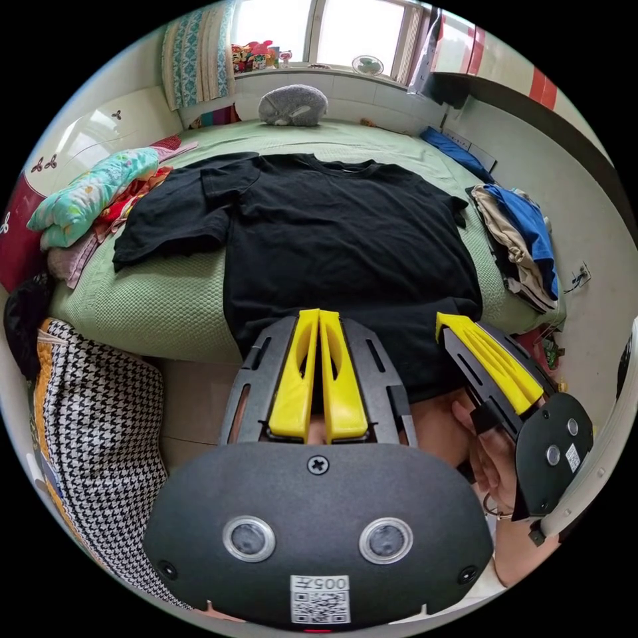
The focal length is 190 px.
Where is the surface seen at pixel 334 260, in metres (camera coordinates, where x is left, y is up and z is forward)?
(-0.021, 0.104, 0.292)

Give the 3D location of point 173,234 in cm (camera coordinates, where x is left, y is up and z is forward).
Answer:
(27.3, 16.5, 25.4)

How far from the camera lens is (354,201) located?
365 mm

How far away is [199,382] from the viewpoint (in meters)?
0.633

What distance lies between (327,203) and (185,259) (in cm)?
31.2

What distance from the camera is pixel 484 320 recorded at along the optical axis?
0.325m

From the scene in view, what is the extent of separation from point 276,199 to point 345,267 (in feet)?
0.738

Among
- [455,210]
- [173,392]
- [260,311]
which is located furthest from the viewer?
[173,392]

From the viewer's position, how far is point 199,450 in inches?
20.80

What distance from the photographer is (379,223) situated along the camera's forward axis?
33.9cm

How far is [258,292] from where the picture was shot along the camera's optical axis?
268 millimetres

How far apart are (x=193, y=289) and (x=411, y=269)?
0.377 m

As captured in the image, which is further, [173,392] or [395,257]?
[173,392]

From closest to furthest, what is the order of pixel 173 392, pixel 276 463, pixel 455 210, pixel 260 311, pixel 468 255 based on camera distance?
1. pixel 276 463
2. pixel 260 311
3. pixel 468 255
4. pixel 455 210
5. pixel 173 392

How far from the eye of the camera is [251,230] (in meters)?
0.304

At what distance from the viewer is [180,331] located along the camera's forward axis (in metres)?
0.267

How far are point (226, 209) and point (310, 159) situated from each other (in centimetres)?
31.8

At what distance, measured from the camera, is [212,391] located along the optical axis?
62.8cm

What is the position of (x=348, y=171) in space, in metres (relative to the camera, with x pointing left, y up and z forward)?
(-0.078, 0.439, 0.426)

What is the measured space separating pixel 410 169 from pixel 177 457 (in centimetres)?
143.8

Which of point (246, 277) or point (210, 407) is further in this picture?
point (210, 407)

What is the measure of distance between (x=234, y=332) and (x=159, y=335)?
6.36 inches

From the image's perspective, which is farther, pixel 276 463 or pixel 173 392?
pixel 173 392
